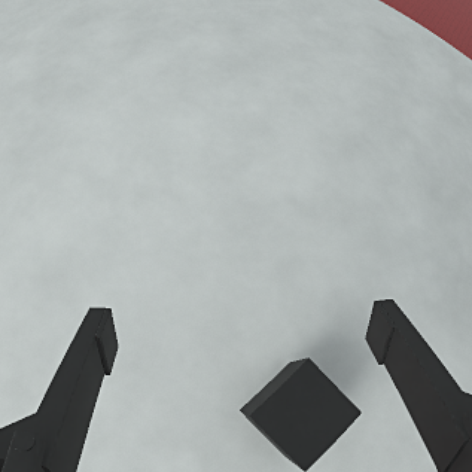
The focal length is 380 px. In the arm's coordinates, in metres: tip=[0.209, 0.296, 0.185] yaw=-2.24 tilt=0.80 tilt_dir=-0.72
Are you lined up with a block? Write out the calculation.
Block: at (301, 413)
Going straight down, the gripper lands at: (216, 359)
Error right in the picture ≈ 0.047 m
Error up in the picture ≈ -0.038 m
Picture right, in the arm's axes = (cos(yaw), sin(yaw)) = (cos(-2.24), sin(-2.24)) = (-0.620, -0.784)
Picture up, in the arm's axes = (-sin(yaw), cos(yaw)) = (0.784, -0.620)
Move = error right · picture right + error up · picture up = 0.047 · (-0.620, -0.784) + (-0.038) · (0.784, -0.620) = (-0.059, -0.013) m
Goal = tip + move = (0.209, 0.296) + (-0.059, -0.013) = (0.150, 0.283) m
Distance to move = √((-0.059)² + (-0.013)²) = 0.060 m
Lined up (within 0.02 m)? 0.060 ≥ 0.02, so no
